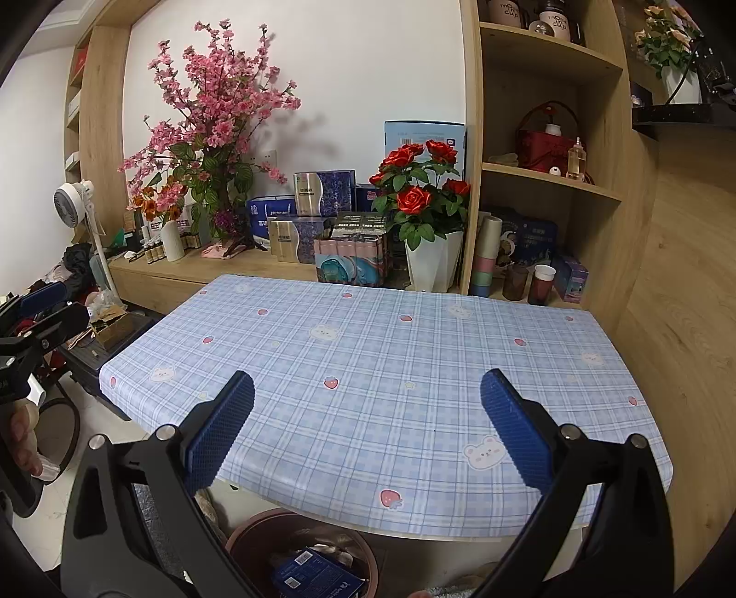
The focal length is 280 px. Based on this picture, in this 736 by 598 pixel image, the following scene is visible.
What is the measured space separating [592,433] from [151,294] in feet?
5.594

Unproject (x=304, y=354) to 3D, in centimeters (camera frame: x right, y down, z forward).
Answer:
(-12.7, 11.8, 54.0)

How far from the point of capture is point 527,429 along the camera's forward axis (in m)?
0.072

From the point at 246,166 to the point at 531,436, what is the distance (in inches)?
48.59

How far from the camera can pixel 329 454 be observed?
0.350 meters

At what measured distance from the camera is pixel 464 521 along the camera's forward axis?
0.251 m

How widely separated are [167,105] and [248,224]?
0.972 m

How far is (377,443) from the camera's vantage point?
1.202 ft

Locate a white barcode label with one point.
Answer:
[292, 582]

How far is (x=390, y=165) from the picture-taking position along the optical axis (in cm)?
61.7

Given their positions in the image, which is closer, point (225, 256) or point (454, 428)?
point (454, 428)

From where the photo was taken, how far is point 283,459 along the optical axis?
336 mm

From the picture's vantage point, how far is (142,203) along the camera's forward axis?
96.3 cm

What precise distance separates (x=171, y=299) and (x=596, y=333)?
62.97 inches

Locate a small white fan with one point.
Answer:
[73,198]

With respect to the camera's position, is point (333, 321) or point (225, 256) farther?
point (225, 256)

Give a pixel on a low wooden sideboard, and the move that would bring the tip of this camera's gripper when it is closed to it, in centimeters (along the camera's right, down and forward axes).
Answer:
[193,269], offset (-75.2, -14.4, 91.6)

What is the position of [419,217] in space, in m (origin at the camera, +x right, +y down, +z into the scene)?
(0.125, -0.191, 0.674)

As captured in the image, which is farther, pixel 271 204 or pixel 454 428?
pixel 271 204

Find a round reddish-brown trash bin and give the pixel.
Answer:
(301, 550)

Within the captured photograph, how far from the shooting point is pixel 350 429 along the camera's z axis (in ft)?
1.274

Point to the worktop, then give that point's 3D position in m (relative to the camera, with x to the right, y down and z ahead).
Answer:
(390, 368), at (0.040, 0.135, 0.507)

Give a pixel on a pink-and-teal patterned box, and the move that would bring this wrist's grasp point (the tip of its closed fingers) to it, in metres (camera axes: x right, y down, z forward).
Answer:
(349, 262), offset (-0.054, -0.126, 0.665)
